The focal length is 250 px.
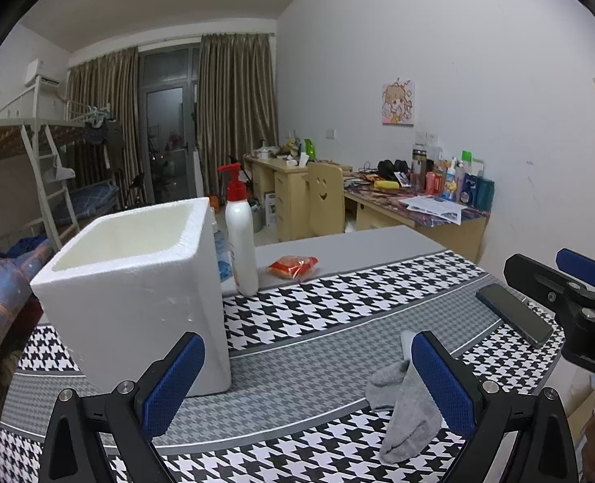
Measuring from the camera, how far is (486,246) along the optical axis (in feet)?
3.21

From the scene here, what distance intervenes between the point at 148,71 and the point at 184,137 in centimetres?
131.7

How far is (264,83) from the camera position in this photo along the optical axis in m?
3.26

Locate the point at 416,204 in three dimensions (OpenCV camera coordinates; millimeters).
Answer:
(458, -149, 894)

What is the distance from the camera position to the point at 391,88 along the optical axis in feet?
4.46

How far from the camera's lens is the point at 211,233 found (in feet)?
0.95

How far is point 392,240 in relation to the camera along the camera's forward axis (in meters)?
0.58

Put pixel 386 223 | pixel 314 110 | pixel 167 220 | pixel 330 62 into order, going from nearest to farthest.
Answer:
pixel 167 220 → pixel 386 223 → pixel 330 62 → pixel 314 110

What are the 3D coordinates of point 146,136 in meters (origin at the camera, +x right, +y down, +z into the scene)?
(-2.252, -1.604, 3.020)

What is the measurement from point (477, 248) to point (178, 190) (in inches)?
150.43

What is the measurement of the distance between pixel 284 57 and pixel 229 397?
382.9 centimetres

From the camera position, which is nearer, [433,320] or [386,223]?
[433,320]

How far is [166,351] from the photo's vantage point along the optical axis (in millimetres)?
179

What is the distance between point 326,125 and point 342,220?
4.992 feet

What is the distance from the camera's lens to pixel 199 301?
0.565ft

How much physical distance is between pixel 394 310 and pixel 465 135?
44.91 inches

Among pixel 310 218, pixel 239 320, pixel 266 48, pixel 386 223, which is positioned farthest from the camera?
pixel 266 48

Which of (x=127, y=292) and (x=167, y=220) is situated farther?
(x=167, y=220)

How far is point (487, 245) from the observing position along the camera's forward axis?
97.2 centimetres

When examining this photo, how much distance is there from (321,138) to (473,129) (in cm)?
166.2

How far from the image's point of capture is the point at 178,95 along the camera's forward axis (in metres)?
3.01

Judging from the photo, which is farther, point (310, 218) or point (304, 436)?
point (310, 218)

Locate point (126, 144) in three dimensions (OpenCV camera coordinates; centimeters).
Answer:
(-244.3, -143.9, 279.4)
